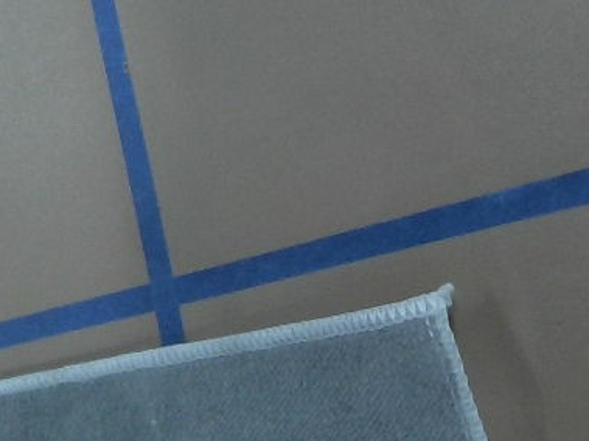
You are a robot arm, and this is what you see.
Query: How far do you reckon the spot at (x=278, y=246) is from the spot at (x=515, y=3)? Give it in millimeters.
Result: The direct distance between the spot at (x=278, y=246) and the spot at (x=515, y=3) works out to 109 millimeters.
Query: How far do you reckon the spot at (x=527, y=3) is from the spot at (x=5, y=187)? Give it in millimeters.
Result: The direct distance between the spot at (x=527, y=3) and the spot at (x=5, y=187) works out to 211 millimeters.
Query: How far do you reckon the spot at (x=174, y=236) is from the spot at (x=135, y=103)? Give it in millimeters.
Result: The direct distance between the spot at (x=174, y=236) and the spot at (x=135, y=103) works out to 52 millimeters.
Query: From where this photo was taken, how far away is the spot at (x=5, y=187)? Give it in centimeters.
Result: In camera coordinates, the spot at (x=5, y=187) has a depth of 29.7 centimeters.
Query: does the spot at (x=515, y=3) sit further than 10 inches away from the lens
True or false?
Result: false
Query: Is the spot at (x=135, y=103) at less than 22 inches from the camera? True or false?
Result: true
